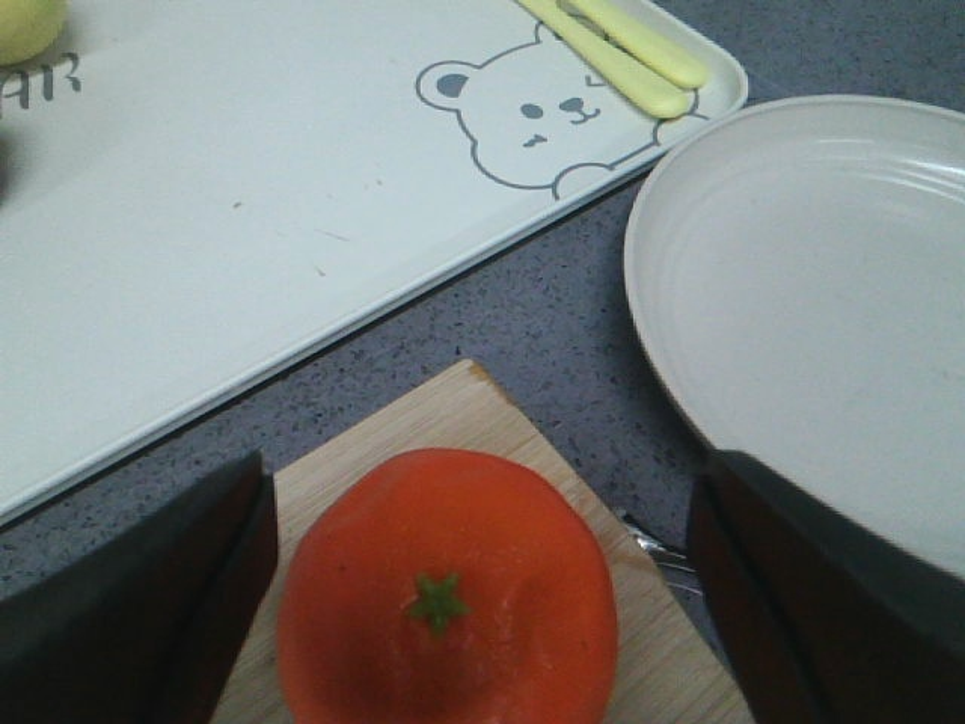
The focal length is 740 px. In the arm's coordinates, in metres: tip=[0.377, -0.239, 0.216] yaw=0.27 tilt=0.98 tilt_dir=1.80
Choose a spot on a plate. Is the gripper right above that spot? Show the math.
Plate: at (795, 249)
Going straight down, the gripper lands at: (469, 585)
Gap right in the image: about 0.124 m
Gap up in the image: about 0.146 m
Image right, in the arm's axes = (cos(yaw), sin(yaw)) = (cos(0.27), sin(0.27)) = (0.964, 0.267)
Image up, in the arm's axes = (-sin(yaw), cos(yaw)) = (-0.267, 0.964)
Move = gap right * image right + gap up * image up = 0.124 * (0.964, 0.267) + 0.146 * (-0.267, 0.964) = (0.081, 0.174) m
New position = tip + move = (0.377, -0.239) + (0.081, 0.174) = (0.458, -0.065) m
Length of the move = sqrt(0.081^2 + 0.174^2) = 0.192 m
Lined up (within 0.02 m)? 0.192 >= 0.02, so no
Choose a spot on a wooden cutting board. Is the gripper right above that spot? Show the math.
Wooden cutting board: at (671, 679)
Going straight down, the gripper lands at: (469, 585)
Gap right in the image: about 0.053 m
Gap up in the image: about -0.004 m
Image right, in the arm's axes = (cos(yaw), sin(yaw)) = (cos(0.27), sin(0.27)) = (0.964, 0.267)
Image up, in the arm's axes = (-sin(yaw), cos(yaw)) = (-0.267, 0.964)
Move = gap right * image right + gap up * image up = 0.053 * (0.964, 0.267) + (-0.004) * (-0.267, 0.964) = (0.052, 0.010) m
New position = tip + move = (0.377, -0.239) + (0.052, 0.010) = (0.429, -0.229) m
Length of the move = sqrt(0.052^2 + 0.010^2) = 0.053 m
Lined up (within 0.02 m)? 0.053 >= 0.02, so no
